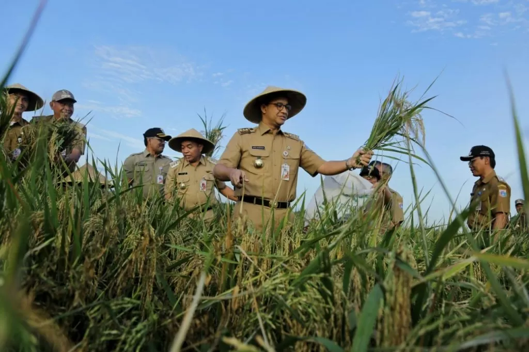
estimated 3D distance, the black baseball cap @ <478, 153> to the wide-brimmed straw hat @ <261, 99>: 1.97 metres
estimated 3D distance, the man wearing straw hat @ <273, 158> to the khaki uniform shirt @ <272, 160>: 0.02 metres
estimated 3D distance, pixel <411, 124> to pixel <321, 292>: 1.03 metres
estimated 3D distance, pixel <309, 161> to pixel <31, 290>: 2.26 metres
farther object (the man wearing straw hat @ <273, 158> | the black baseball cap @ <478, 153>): the black baseball cap
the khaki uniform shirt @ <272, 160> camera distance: 3.75 metres
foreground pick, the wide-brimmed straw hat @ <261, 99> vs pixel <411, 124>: pixel <411, 124>
